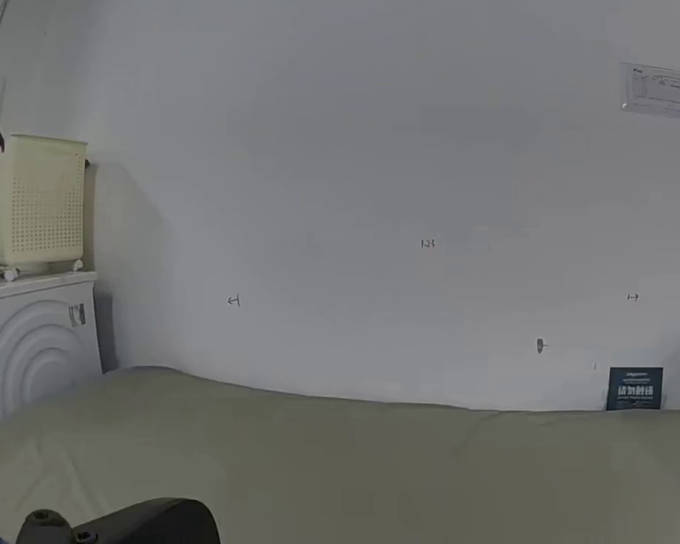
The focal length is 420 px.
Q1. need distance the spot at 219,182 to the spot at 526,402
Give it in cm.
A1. 119.2

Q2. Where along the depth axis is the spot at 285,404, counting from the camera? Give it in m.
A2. 1.179

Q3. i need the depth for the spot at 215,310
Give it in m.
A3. 1.426

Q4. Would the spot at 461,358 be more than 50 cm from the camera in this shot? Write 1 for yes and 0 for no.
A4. 1

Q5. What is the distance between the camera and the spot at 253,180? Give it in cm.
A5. 134.6

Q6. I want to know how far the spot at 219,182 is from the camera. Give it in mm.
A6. 1390

